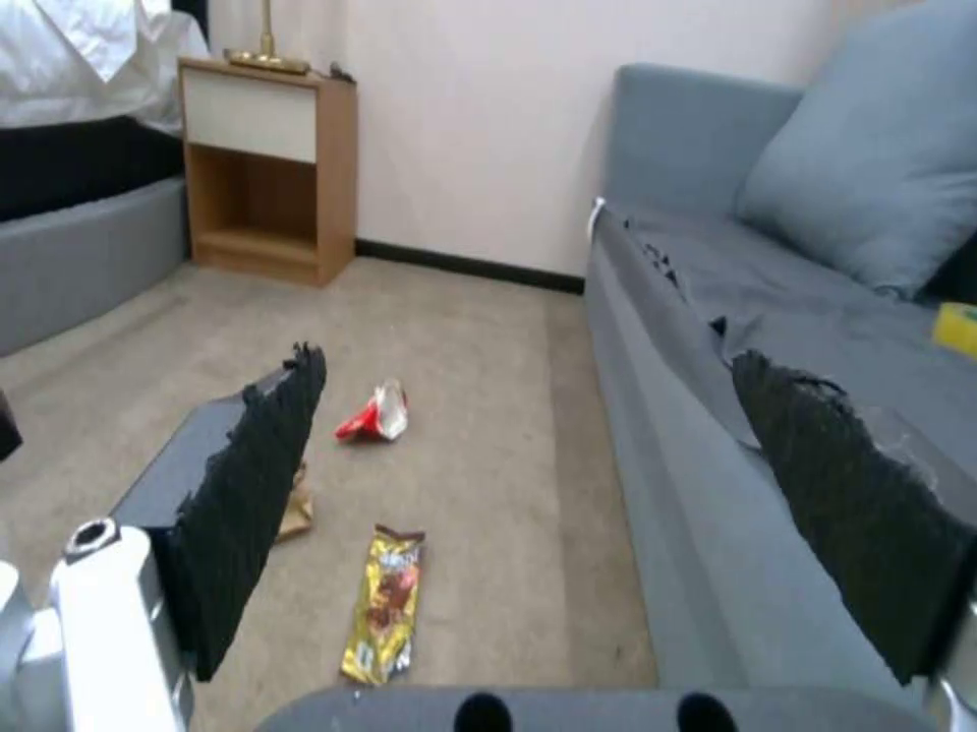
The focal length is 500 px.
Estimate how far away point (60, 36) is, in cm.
101.1
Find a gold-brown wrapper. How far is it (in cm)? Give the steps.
Position in the image: (385, 613)
Edges: (358, 599), (415, 613)
Apparent size = √((415 − 358)² + (613 − 599)²) = 59 px
True size ≈ 7.6 cm
Depth = focal length × true size ÷ apparent size = 500 × 7.6 ÷ 59 = 64.4 cm
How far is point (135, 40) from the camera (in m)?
1.087
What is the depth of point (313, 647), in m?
0.592
